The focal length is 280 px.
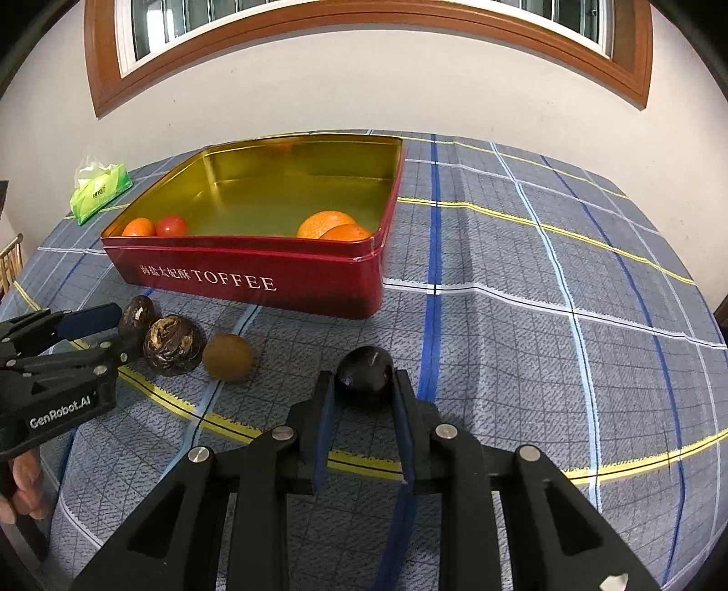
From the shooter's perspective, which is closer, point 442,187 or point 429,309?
point 429,309

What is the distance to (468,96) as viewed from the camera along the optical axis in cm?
41.5

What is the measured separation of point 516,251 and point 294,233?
175 mm

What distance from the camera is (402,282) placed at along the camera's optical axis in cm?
17.1

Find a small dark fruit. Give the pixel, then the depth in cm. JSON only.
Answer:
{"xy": [365, 369], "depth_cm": 11.2}

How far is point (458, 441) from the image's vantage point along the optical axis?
0.07 m

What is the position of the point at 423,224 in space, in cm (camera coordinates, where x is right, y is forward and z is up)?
(4.9, 21.4, 6.7)

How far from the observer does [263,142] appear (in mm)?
246

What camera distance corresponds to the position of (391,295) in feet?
0.54

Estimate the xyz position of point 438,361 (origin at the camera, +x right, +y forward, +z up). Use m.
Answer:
(0.038, 0.135, -0.026)

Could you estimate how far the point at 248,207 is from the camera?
0.788ft

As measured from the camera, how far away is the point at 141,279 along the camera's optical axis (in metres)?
0.17

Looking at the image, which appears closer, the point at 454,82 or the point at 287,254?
the point at 287,254

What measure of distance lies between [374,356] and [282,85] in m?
0.61

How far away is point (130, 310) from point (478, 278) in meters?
0.23

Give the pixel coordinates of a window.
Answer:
[364, 13]

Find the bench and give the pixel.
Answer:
(11, 265)

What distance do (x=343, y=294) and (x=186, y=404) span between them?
0.337 ft

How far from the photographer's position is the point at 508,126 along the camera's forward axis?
1.449ft

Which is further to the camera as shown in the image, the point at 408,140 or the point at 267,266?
the point at 408,140
